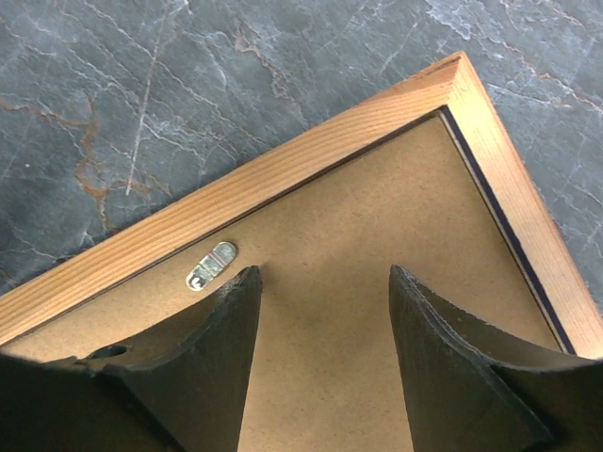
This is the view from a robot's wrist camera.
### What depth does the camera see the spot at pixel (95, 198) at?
I'd say 17 centimetres.

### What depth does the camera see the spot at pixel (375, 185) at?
I'd say 16 centimetres.

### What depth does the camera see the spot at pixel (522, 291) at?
I'd say 16 centimetres.

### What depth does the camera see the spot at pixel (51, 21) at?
I'd say 17 centimetres.

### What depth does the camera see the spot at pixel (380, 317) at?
I'd say 16 centimetres.

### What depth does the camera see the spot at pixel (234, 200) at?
I'd say 15 centimetres.

